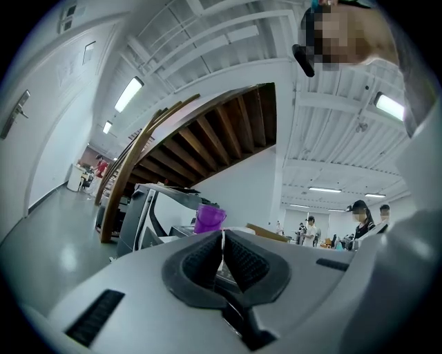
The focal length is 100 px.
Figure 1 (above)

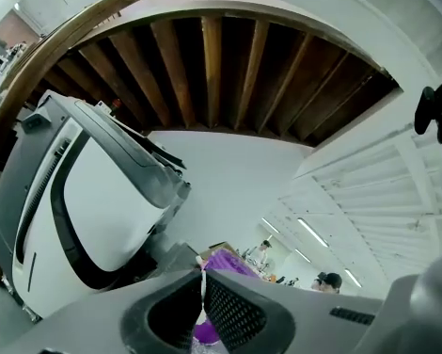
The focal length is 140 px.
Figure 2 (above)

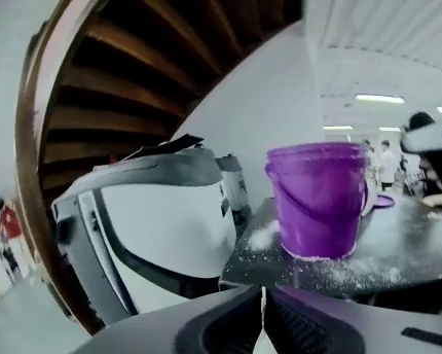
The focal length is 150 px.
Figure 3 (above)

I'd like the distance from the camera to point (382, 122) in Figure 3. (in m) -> 3.02 meters
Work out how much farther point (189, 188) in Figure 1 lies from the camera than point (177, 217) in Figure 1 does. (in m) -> 1.58 meters
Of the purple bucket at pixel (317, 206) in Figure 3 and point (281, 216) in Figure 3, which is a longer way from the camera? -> Point (281, 216) in Figure 3
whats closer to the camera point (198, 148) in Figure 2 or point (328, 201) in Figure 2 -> Point (198, 148) in Figure 2
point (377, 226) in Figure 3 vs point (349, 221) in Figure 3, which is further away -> Point (377, 226) in Figure 3
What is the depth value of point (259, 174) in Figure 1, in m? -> 1.86 meters
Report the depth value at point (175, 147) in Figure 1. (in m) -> 1.43 meters
